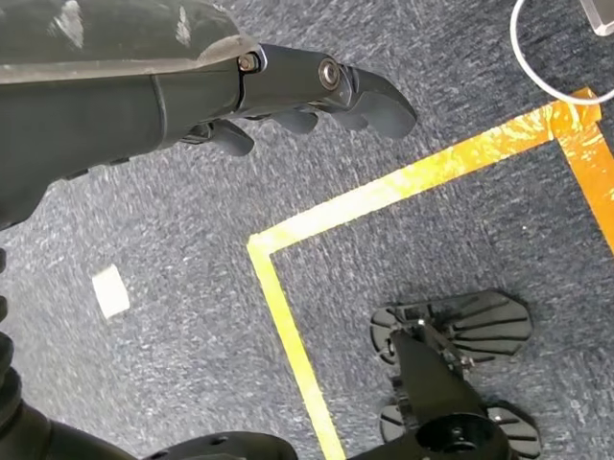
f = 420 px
Compute the depth of the spot at (183, 294) in camera coordinates. Measure in cm. Number only.
Answer: 87.7
Compute the depth of the spot at (553, 300) in camera coordinates. Measure in cm. Number only.
Answer: 55.6
Compute the depth of the spot at (415, 77) in camera coordinates. Measure in cm. Number only.
Answer: 59.8
Compute the depth of the spot at (602, 441) in camera coordinates. Measure in cm. Number only.
Answer: 55.0
Compute the depth of the spot at (158, 356) in camera coordinates. Measure in cm. Number only.
Answer: 94.3
Compute the depth of the spot at (292, 331) in camera coordinates. Measure in cm. Number only.
Answer: 76.2
Depth of the spot at (129, 378) from the viewer? Measure in cm. Number only.
Answer: 100.5
Find the distance between the spot at (292, 331) and the spot at (553, 300). Measure in cm. Number only.
Answer: 42.4
